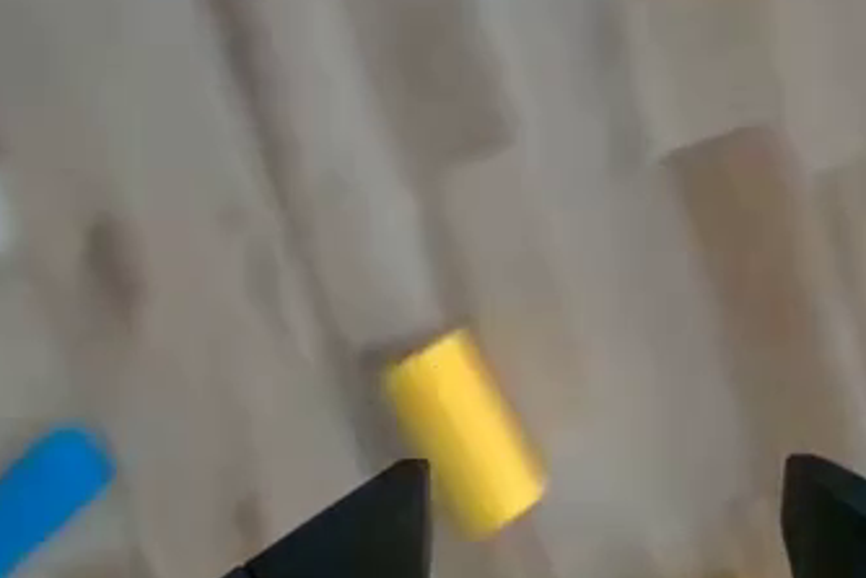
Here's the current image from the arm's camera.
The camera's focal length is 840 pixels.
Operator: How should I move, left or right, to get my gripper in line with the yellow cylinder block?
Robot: Left
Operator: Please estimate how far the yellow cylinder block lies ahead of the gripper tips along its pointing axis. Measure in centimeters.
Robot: About 14.8cm
